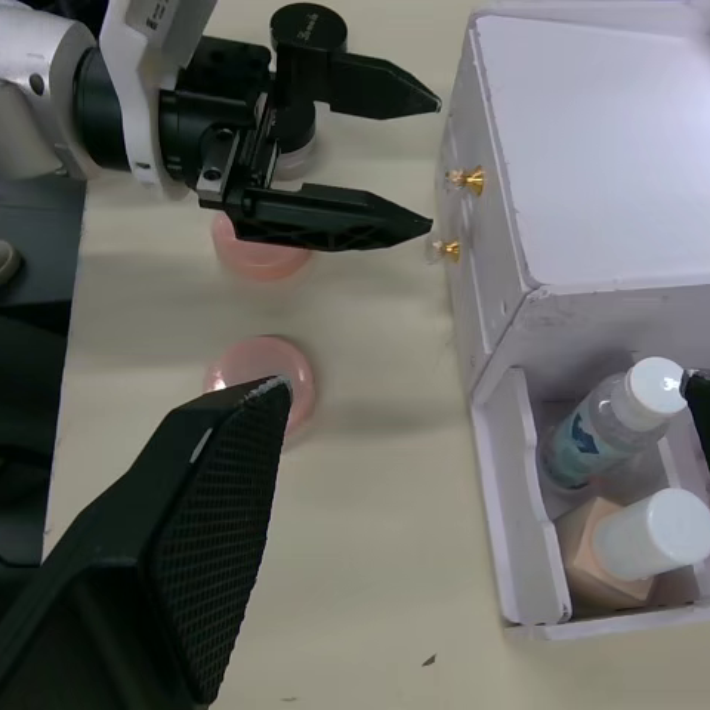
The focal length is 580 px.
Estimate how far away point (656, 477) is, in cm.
25.2
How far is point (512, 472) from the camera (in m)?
0.26
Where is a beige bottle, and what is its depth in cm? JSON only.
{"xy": [616, 548], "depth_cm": 20.0}
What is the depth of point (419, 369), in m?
0.32
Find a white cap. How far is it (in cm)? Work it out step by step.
Location: (664, 533)
Edges: (637, 502), (670, 569)
Size in pixels = sqrt((670 - 637)^2 + (569 - 502)^2) = 75 px
Actual size ≈ 2.3 cm
Distance from the camera = focal length * actual size / size in pixels = 580 * 2.3 / 75 = 17.8 cm
